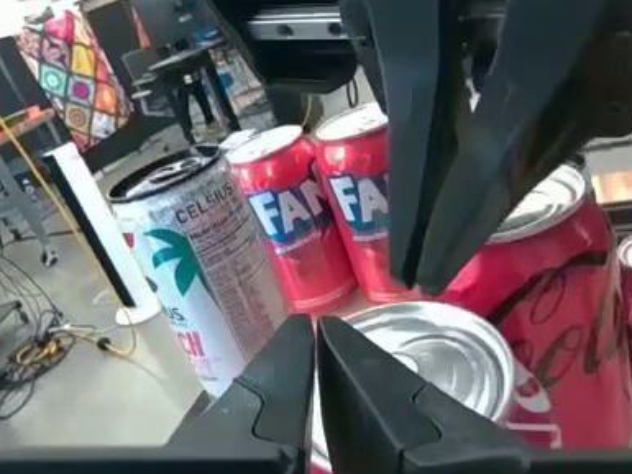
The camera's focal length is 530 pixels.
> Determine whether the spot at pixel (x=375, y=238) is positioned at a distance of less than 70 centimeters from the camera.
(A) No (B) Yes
(B) Yes
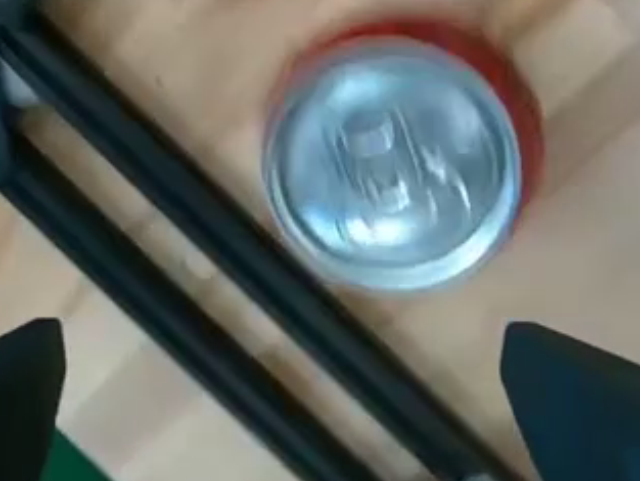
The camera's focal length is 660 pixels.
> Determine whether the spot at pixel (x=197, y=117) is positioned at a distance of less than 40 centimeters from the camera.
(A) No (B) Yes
(B) Yes
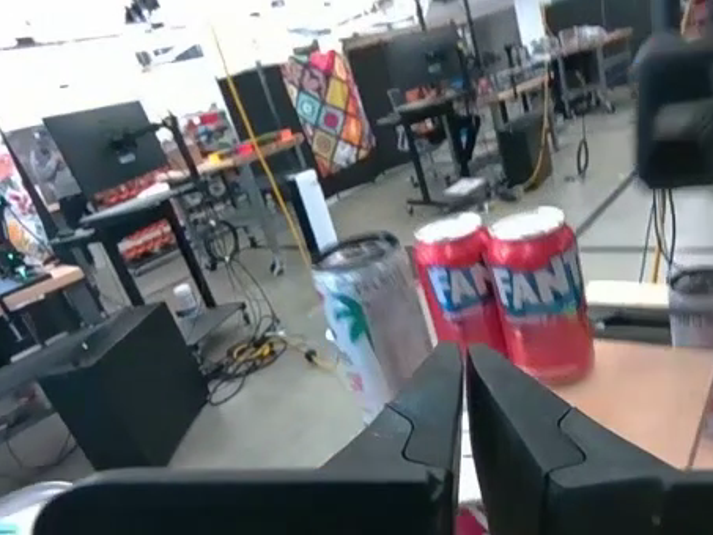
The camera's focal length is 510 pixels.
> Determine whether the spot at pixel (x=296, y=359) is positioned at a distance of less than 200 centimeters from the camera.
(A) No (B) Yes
(A) No
